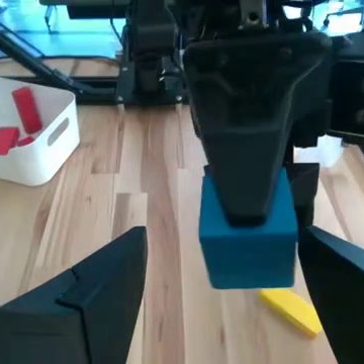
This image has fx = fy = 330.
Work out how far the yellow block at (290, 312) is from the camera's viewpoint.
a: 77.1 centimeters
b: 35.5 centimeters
b
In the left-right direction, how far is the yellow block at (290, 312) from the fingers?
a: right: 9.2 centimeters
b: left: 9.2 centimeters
a
